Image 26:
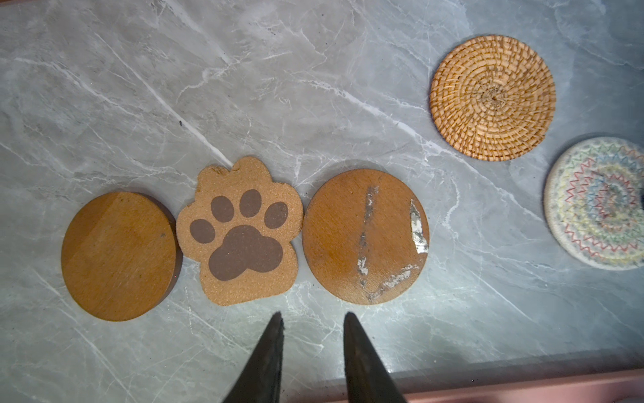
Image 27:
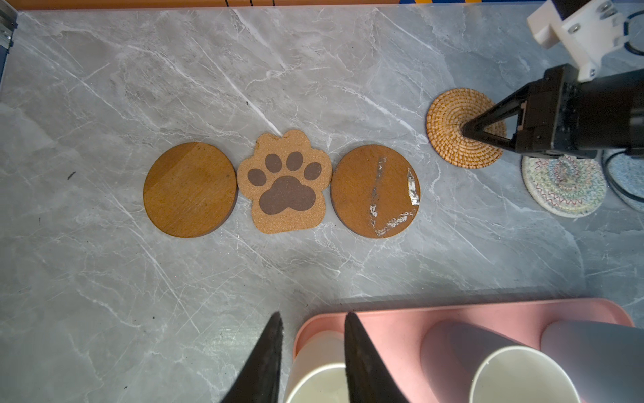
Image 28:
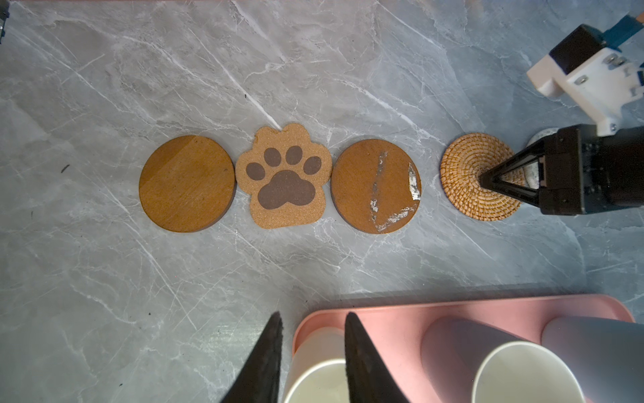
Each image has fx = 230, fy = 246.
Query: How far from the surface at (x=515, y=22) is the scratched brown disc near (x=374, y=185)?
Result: 0.329 m
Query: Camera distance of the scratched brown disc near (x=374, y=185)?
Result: 0.271 m
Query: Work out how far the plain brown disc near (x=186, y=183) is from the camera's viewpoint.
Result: 0.264 m
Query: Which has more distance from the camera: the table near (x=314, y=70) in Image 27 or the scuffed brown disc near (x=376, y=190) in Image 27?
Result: The table
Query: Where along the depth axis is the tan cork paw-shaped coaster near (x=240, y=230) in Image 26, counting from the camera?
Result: 0.205 m
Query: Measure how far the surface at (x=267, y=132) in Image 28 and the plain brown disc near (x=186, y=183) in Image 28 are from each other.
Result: 0.111 m
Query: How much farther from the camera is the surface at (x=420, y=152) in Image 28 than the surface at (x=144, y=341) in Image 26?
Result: 0.080 m
